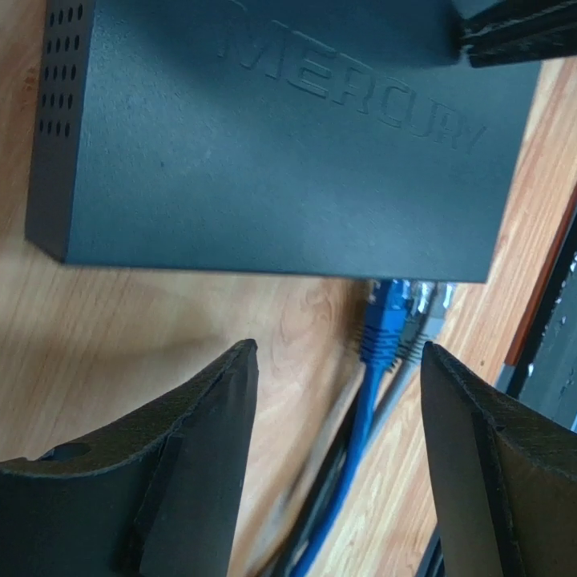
<question>Determine whether the grey plug at (x=433, y=322) must move left or right to become horizontally centred in the image.</question>
<answer>left</answer>
<question>Is the gap between the gripper fingertips and the blue plug at (x=381, y=327) at most 0.025 m, measured in a straight line? Return a boolean.</question>
<answer>False</answer>
